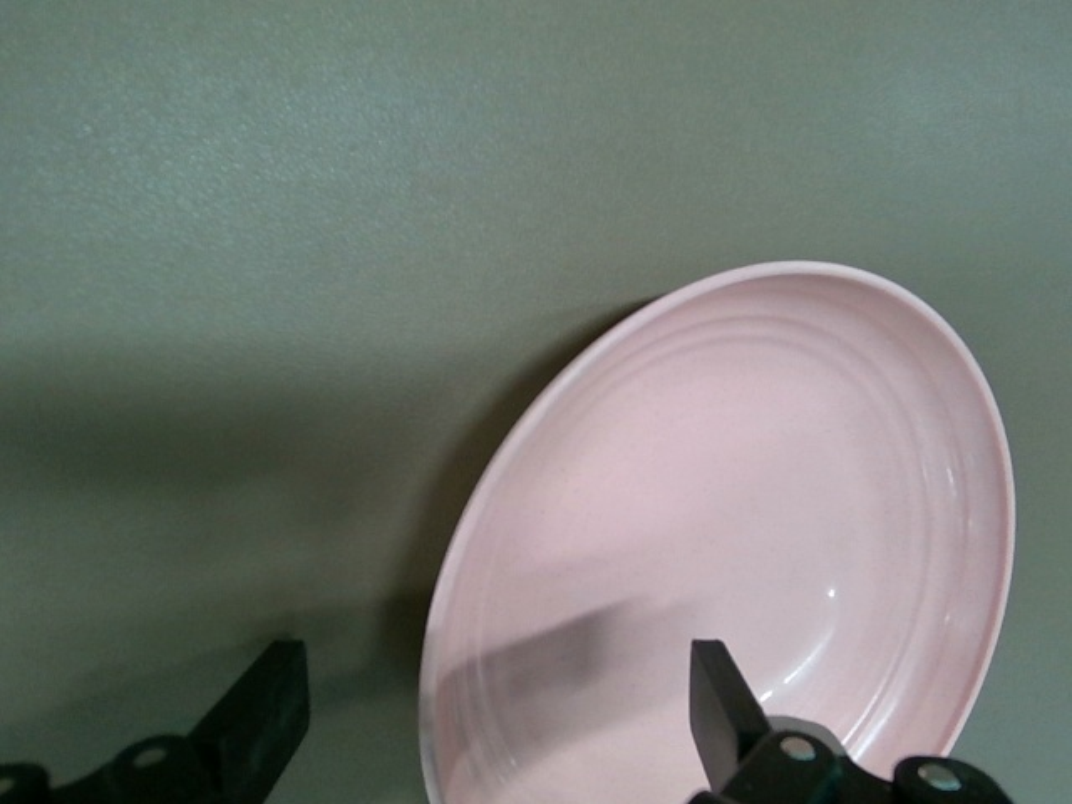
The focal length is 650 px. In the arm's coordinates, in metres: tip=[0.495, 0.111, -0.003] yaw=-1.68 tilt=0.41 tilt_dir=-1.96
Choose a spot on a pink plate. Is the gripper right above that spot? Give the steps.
Pink plate: at (764, 469)
Spot straight below the gripper: (497, 649)
Error right in the image: about 0.086 m
Error up in the image: about 0.036 m
Image right, in the arm's axes = (cos(yaw), sin(yaw)) = (cos(-1.68), sin(-1.68)) = (-0.109, -0.994)
Image up, in the arm's axes = (-sin(yaw), cos(yaw)) = (0.994, -0.109)
Move = error right * image right + error up * image up = 0.086 * (-0.109, -0.994) + 0.036 * (0.994, -0.109) = (0.026, -0.089) m
New position = tip + move = (0.495, 0.111) + (0.026, -0.089) = (0.521, 0.022) m
Distance to move = sqrt(0.026^2 + (-0.089)^2) = 0.093 m
Lined up (within 0.02 m)? 0.093 >= 0.02, so no
